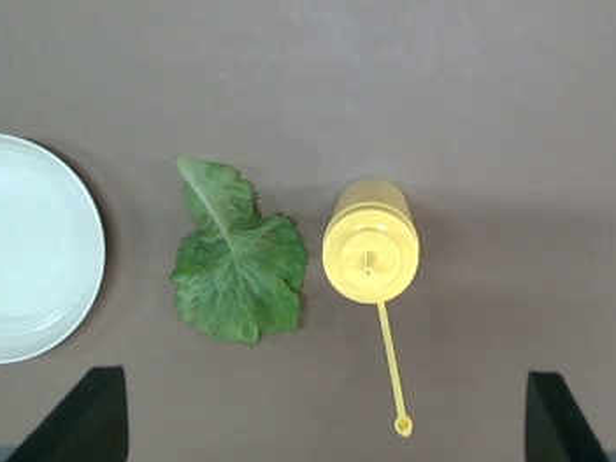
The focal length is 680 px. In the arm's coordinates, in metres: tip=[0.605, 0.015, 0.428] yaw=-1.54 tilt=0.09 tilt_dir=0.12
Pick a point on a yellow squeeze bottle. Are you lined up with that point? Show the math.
Yellow squeeze bottle: pixel (371, 245)
Spot straight below the gripper: (360, 228)
Offset right in the image ≈ 0.007 m
Offset up in the image ≈ -0.010 m
Image right, in the arm's axes = (cos(yaw), sin(yaw)) = (cos(-1.54), sin(-1.54)) = (0.031, -1.000)
Image up, in the arm's axes = (-sin(yaw), cos(yaw)) = (1.000, 0.031)
Move = offset right * image right + offset up * image up = 0.007 * (0.031, -1.000) + (-0.010) * (1.000, 0.031) = (-0.010, -0.007) m
New position = tip + move = (0.605, 0.015) + (-0.010, -0.007) = (0.595, 0.008) m
Distance to move = sqrt((-0.010)^2 + (-0.007)^2) = 0.012 m
Lined up (within 0.02 m)? 0.012 < 0.02, so yes
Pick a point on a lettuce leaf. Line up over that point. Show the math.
Lettuce leaf: pixel (239, 271)
Spot straight below the gripper: (360, 228)
Offset right in the image ≈ -0.108 m
Offset up in the image ≈ -0.059 m
Image right, in the arm's axes = (cos(yaw), sin(yaw)) = (cos(-1.54), sin(-1.54)) = (0.031, -1.000)
Image up, in the arm's axes = (-sin(yaw), cos(yaw)) = (1.000, 0.031)
Move = offset right * image right + offset up * image up = -0.108 * (0.031, -1.000) + (-0.059) * (1.000, 0.031) = (-0.062, 0.106) m
New position = tip + move = (0.605, 0.015) + (-0.062, 0.106) = (0.543, 0.121) m
Distance to move = sqrt((-0.062)^2 + 0.106^2) = 0.123 m
Lined up before moving (within 0.02 m)? 0.123 >= 0.02, so no
